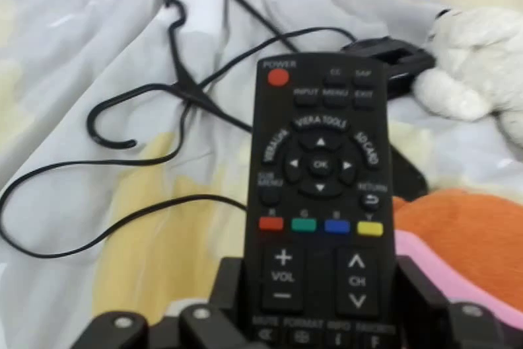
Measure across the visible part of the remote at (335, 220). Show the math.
Actual span: about 4.8 cm
Opposite edges: (245, 224), (393, 219)
Span in pixels = sqrt((393 - 245)^2 + (224 - 219)^2) = 148 px
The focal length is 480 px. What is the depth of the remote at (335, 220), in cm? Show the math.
Distance from the camera = focal length * actual span / span in pixels = 480 * 4.8 / 148 = 15.6 cm
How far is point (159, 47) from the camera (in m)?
0.486
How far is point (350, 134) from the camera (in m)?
0.168
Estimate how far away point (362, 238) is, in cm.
15.4
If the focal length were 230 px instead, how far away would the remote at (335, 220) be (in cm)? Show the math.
Distance from the camera = focal length * actual span / span in pixels = 230 * 4.8 / 148 = 7.5 cm
